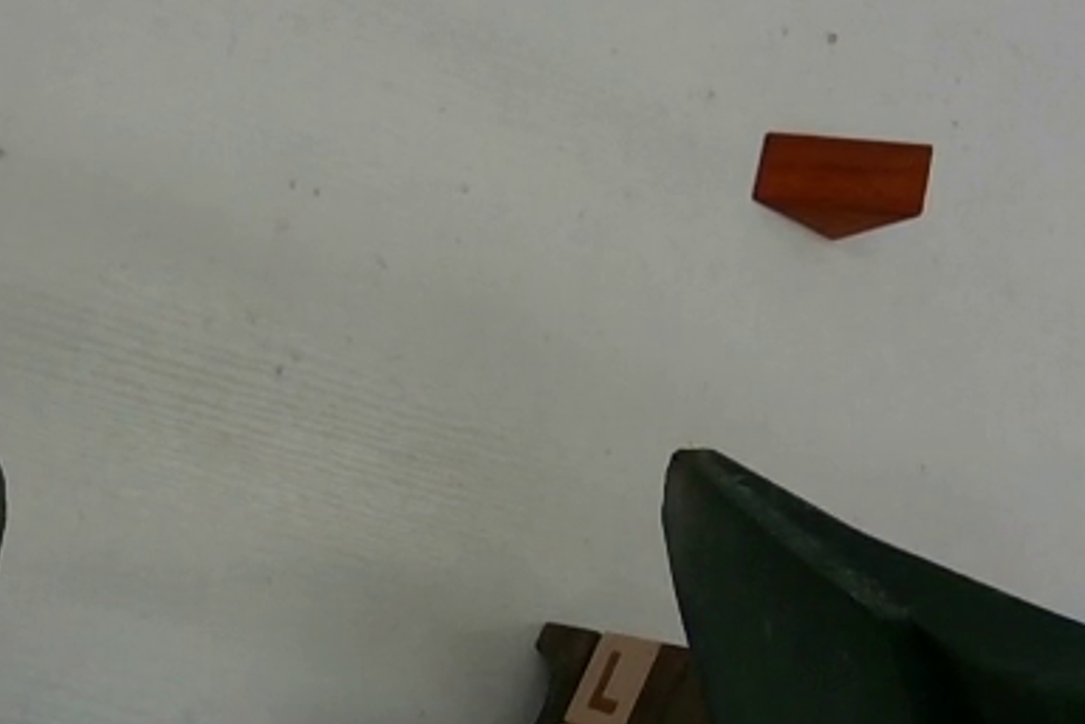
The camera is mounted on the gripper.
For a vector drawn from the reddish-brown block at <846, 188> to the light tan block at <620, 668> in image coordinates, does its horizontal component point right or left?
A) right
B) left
B
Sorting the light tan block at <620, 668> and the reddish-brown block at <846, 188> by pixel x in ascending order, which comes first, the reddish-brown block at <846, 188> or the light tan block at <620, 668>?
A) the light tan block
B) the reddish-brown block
A
